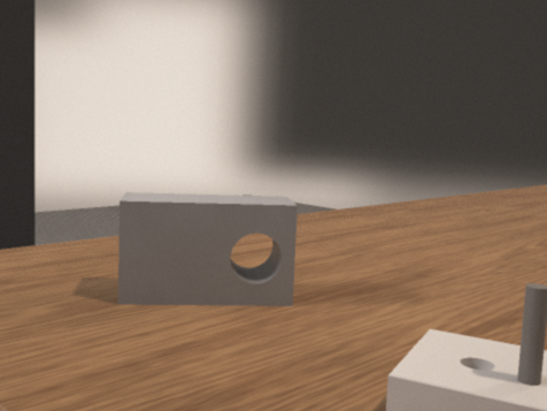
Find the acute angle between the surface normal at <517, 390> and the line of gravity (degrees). 0°
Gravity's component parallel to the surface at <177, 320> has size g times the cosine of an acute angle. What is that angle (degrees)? 90°
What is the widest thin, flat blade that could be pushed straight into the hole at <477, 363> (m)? 0.013 m
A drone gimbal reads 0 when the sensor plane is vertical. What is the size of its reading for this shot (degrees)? 8°
